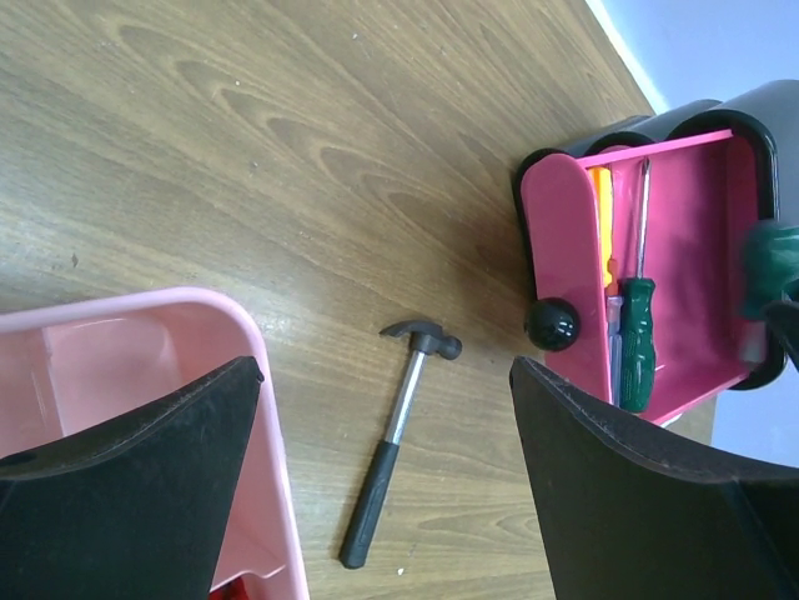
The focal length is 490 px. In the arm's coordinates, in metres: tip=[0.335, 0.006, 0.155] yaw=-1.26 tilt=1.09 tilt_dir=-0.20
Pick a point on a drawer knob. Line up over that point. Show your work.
Drawer knob: pixel (551, 325)
Where the gripper would land: (210, 345)
Error right in the image ≈ 0.138 m
Error up in the image ≈ 0.008 m
Image right, in the arm's axes = (cos(yaw), sin(yaw)) = (cos(-1.26), sin(-1.26)) = (0.306, -0.952)
Image up, in the arm's axes = (-sin(yaw), cos(yaw)) = (0.952, 0.306)
Move = error right · image right + error up · image up = 0.138 · (0.306, -0.952) + 0.008 · (0.952, 0.306) = (0.050, -0.129) m
Goal = tip + move = (0.335, 0.006) + (0.050, -0.129) = (0.385, -0.123) m
Length of the move = √(0.050² + (-0.129)²) = 0.138 m
Lined up already (within 0.02 m)? 0.138 ≥ 0.02, so no
